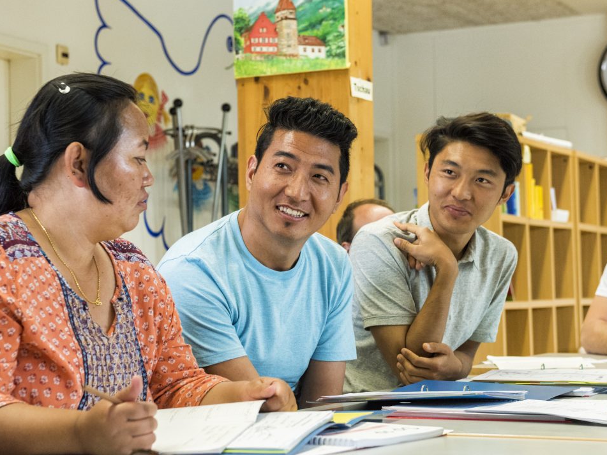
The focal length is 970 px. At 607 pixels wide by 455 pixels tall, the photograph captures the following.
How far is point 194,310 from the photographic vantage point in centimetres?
193

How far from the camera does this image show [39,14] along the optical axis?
5.02 meters

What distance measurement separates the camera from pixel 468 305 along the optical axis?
2.59 m

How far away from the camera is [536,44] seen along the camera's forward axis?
319 inches

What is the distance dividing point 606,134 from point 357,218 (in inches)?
191

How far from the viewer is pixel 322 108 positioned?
2113 millimetres

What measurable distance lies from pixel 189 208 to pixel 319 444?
451 centimetres

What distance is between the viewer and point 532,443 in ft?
4.61

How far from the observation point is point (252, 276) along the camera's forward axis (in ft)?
6.76

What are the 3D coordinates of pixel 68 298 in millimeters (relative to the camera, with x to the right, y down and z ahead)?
(-361, 110, 1485)

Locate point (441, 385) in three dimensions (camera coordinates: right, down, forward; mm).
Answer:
(271, 312, 1911)

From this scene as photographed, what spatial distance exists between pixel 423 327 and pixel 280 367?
45cm

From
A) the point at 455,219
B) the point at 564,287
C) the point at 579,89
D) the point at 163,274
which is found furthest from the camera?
the point at 579,89

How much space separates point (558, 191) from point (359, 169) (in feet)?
8.33

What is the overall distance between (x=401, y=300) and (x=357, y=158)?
1437mm

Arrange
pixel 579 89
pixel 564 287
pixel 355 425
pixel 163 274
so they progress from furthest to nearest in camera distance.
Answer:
pixel 579 89
pixel 564 287
pixel 163 274
pixel 355 425

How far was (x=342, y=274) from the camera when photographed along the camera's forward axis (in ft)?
7.35

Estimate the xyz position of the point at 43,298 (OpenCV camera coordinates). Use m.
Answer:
(-0.39, 0.11, 1.43)

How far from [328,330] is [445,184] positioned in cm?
59

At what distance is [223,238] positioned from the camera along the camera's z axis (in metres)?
2.09

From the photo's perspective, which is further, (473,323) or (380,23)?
(380,23)

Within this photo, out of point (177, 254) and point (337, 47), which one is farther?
point (337, 47)

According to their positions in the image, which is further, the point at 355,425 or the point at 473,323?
the point at 473,323
